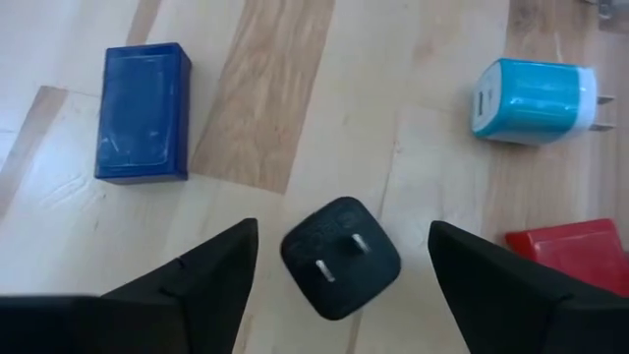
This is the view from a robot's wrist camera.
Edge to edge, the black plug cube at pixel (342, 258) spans 3 cm.
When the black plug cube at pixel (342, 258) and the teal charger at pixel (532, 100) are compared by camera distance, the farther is the teal charger.
